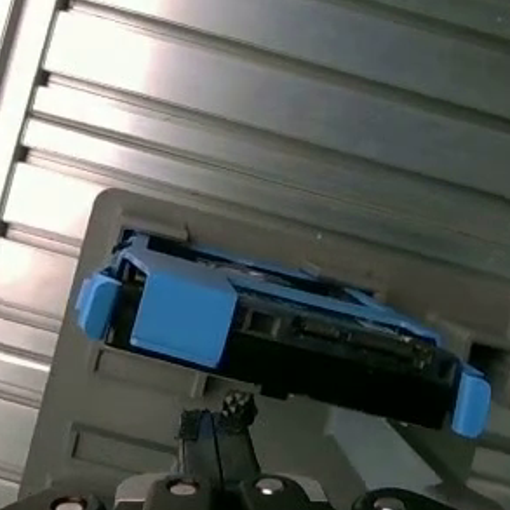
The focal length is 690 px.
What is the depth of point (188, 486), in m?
0.11
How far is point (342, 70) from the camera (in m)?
0.35
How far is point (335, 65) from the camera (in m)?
0.35
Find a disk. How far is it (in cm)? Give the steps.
Pixel: (282, 333)
Edges: (87, 278), (489, 392)
Apparent size = sqrt((489 - 87)^2 + (392 - 278)^2) = 418 px
True size ≈ 11.4 cm
Distance = focal length * true size / apparent size = 690 * 11.4 / 418 = 18.8 cm
